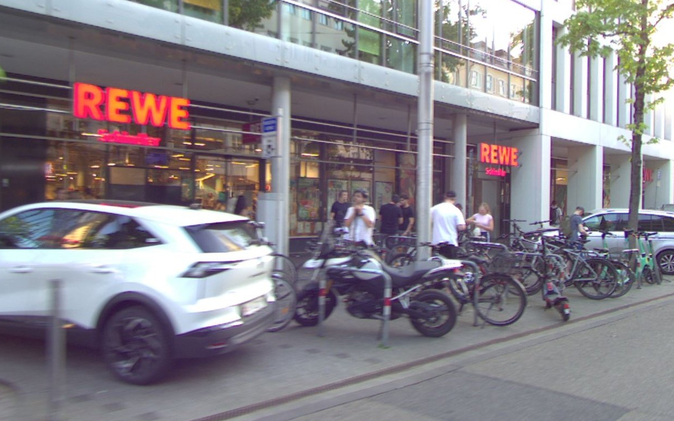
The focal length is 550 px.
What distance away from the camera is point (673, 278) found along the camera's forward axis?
45.0ft

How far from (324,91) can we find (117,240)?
8.49 metres

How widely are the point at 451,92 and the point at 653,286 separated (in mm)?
6348

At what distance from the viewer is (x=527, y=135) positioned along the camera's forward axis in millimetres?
18073

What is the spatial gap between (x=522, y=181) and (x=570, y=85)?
3618 mm

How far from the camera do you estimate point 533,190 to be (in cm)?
1794

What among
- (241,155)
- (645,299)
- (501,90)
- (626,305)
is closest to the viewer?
(626,305)

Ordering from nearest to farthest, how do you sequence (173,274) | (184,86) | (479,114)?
(173,274) < (184,86) < (479,114)

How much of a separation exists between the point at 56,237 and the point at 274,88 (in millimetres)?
6860

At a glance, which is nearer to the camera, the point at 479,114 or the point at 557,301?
the point at 557,301

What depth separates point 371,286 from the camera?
22.6 feet

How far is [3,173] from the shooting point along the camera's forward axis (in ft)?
34.1

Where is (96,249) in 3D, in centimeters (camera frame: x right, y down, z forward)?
(-227, 35, 503)

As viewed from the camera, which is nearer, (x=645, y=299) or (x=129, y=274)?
(x=129, y=274)

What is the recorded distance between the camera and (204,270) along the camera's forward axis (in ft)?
15.7

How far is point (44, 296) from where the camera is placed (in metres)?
5.07

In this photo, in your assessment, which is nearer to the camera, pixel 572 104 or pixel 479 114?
pixel 479 114

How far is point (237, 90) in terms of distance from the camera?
12296 millimetres

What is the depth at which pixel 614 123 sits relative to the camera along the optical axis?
21273mm

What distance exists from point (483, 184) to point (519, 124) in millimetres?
4066

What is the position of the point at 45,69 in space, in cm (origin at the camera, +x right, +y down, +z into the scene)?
(-570, -265, 1031)

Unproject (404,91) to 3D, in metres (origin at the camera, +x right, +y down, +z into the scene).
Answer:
(1.60, -2.77, 13.24)

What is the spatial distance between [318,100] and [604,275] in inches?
289
